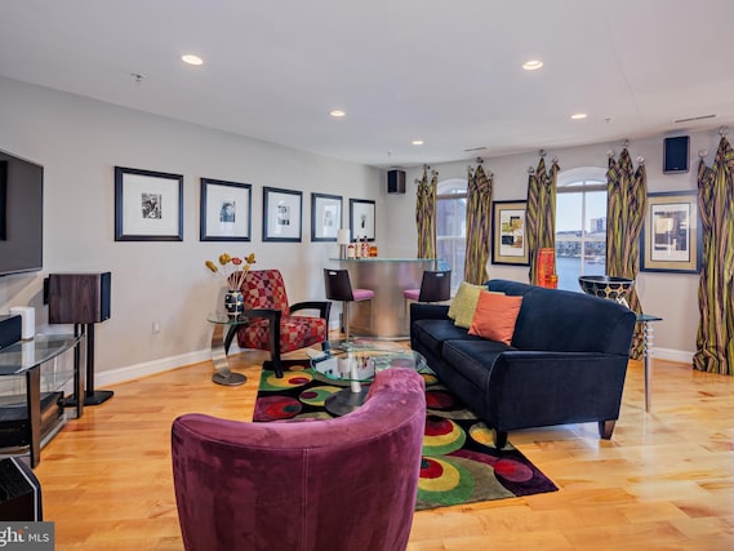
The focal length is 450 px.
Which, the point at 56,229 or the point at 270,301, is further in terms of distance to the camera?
the point at 270,301

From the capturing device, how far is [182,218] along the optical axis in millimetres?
4594

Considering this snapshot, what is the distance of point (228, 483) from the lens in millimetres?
1135

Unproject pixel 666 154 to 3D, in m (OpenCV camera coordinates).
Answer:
(3.20, -1.30, 4.76)

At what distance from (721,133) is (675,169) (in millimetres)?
500

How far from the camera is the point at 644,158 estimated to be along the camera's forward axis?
4972 mm

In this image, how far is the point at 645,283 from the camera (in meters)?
5.05

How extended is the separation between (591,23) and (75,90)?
12.3 ft

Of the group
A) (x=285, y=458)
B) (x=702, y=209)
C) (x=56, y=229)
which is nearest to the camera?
(x=285, y=458)

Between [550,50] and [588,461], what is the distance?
2.51 m

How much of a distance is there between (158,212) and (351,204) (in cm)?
292

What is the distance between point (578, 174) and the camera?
5504 millimetres

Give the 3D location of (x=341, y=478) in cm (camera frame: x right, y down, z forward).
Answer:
(-6, 51, 113)

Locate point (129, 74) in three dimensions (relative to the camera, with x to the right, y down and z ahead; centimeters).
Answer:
(-170, -144, 327)

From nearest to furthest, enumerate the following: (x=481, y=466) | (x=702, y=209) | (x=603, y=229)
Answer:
(x=481, y=466) → (x=702, y=209) → (x=603, y=229)

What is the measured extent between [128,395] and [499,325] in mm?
3157

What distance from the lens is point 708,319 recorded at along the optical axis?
180 inches

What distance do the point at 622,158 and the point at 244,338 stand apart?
15.1 ft

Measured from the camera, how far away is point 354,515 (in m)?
1.18

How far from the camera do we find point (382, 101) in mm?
3805

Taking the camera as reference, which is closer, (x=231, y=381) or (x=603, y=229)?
(x=231, y=381)

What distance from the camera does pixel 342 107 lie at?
4.00 m

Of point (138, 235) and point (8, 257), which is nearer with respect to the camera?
point (8, 257)
